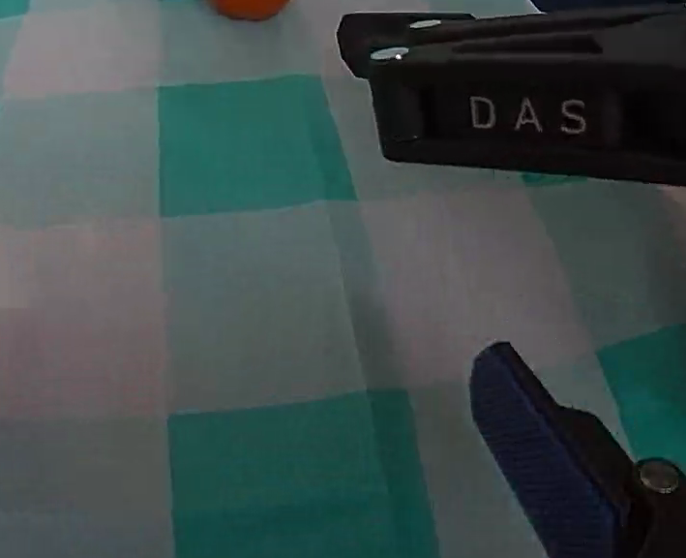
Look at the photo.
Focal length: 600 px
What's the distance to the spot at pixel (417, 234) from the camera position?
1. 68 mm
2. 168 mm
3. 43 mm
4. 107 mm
2. 168 mm
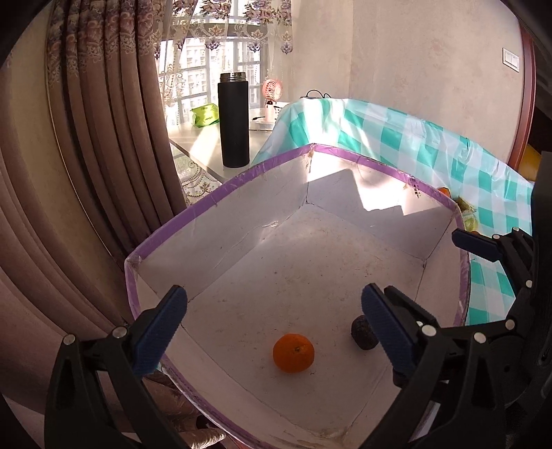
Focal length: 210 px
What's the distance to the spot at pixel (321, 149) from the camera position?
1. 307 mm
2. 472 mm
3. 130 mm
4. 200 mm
1. 307 mm
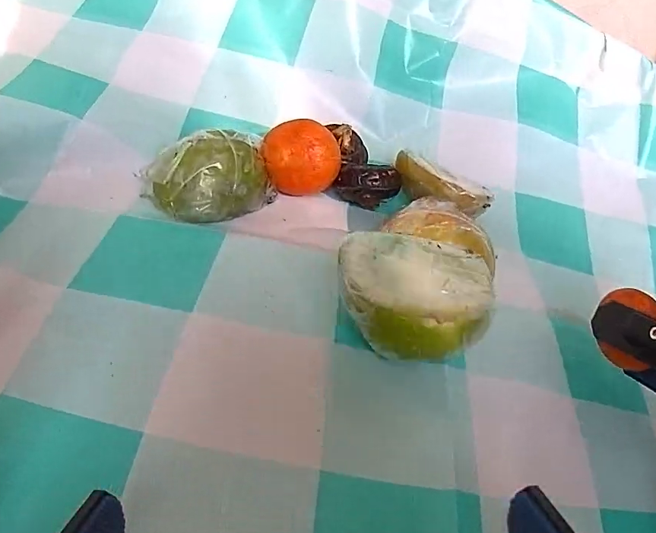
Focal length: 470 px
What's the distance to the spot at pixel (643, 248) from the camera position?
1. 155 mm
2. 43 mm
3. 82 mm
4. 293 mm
4. 293 mm
